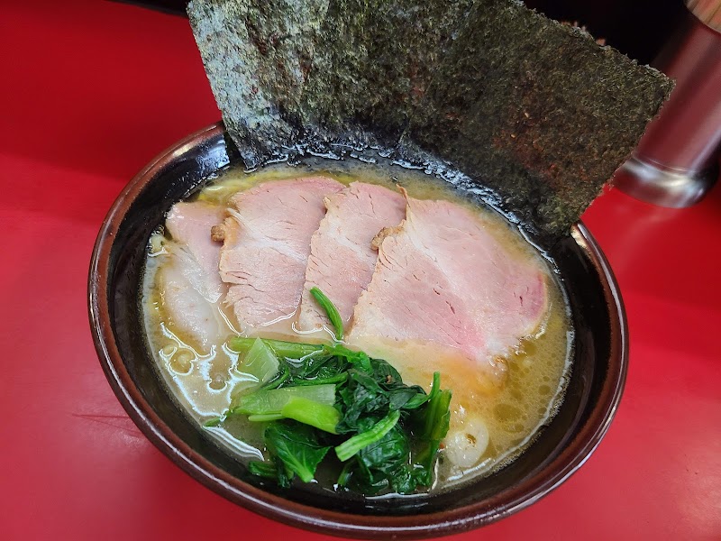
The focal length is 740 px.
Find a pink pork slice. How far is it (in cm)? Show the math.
Pixel: (449, 288)
Edge pixels: (373, 277), (546, 300)
Size in pixels = √((546 - 373)² + (300 - 277)²) = 175 px
True size ≈ 7.4 cm
Distance from the camera = focal length · true size / size in pixels = 740 · 7.4 / 175 = 31.3 cm
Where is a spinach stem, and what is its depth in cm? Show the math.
Pixel: (329, 311)
Edge pixels: (314, 287), (342, 338)
Size in pixels = √((342 - 314)² + (338 - 287)²) = 58 px
True size ≈ 2.3 cm
Distance from the camera = focal length · true size / size in pixels = 740 · 2.3 / 58 = 29.3 cm
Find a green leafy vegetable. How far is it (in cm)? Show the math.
Pixel: (341, 417)
Edge pixels: (238, 393), (438, 449)
Size in pixels = √((438 - 238)² + (449 - 393)²) = 208 px
True size ≈ 7.1 cm
Distance from the camera = focal length · true size / size in pixels = 740 · 7.1 / 208 = 25.3 cm
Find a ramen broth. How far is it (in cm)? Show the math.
Pixel: (415, 362)
Edge pixels: (145, 301), (563, 377)
Size in pixels = √((563 - 145)² + (377 - 301)²) = 425 px
True size ≈ 16.5 cm
Distance from the camera = focal length · true size / size in pixels = 740 · 16.5 / 425 = 28.7 cm
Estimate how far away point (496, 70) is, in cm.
33.2
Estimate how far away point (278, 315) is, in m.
0.296
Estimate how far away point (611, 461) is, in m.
0.306
